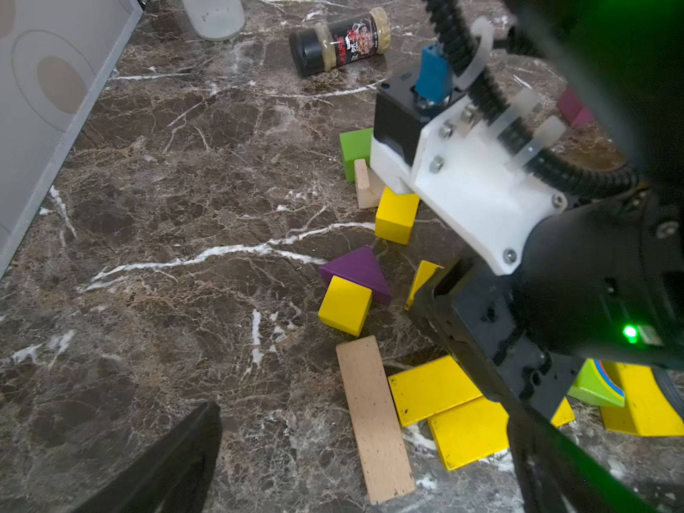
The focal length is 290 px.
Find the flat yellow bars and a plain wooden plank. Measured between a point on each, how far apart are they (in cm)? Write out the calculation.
Flat yellow bars: pixel (466, 426), depth ≈ 18.5 cm
Plain wooden plank: pixel (373, 417), depth ≈ 18.8 cm
Difference in the image plane ≈ 5.9 cm
Depth difference = 18.8 − 18.5 = 0.3 cm
Straight-line distance = √(difference in the image plane² + depth difference²) = √(5.9² + 0.3²) = 5.9 cm
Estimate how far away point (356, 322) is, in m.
0.195
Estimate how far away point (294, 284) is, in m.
0.237
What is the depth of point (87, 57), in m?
0.378
